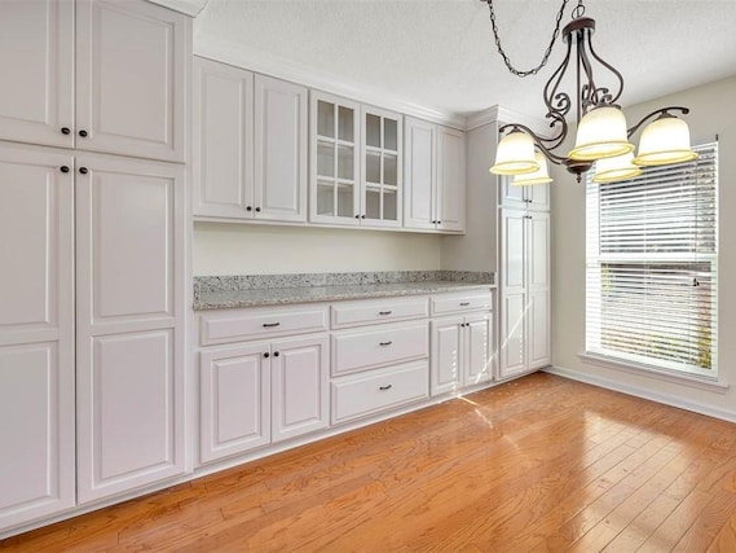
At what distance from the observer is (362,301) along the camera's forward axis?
2.61m

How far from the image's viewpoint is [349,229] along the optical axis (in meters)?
3.25

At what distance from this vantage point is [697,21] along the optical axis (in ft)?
7.06

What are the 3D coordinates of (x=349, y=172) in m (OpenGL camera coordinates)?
(-0.14, 0.76, -2.94)

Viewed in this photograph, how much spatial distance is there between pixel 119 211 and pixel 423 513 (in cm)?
190

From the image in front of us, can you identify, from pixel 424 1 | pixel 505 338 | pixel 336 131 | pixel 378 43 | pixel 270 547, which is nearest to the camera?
pixel 270 547

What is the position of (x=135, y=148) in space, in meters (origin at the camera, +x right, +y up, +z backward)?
(-1.05, 0.58, -1.76)

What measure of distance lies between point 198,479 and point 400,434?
1.21 meters

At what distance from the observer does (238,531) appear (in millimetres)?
1654

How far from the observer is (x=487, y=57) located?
2.51 m

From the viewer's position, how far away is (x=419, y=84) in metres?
2.90

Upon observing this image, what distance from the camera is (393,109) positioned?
10.2 ft

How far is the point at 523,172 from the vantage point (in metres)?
1.81

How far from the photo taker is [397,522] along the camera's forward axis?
1.73m

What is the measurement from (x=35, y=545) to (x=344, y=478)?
131 centimetres

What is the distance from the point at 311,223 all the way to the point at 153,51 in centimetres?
130

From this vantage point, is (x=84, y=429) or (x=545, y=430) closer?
(x=84, y=429)

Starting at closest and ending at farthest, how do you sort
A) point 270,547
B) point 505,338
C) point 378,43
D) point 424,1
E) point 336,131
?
1. point 270,547
2. point 424,1
3. point 378,43
4. point 336,131
5. point 505,338

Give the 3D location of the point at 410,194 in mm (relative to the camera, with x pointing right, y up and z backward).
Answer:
(342, 661, -3254)

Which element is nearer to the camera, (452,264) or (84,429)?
(84,429)

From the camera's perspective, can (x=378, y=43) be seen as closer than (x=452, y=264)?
Yes

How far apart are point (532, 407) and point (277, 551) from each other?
7.17 ft

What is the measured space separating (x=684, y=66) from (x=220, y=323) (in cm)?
329
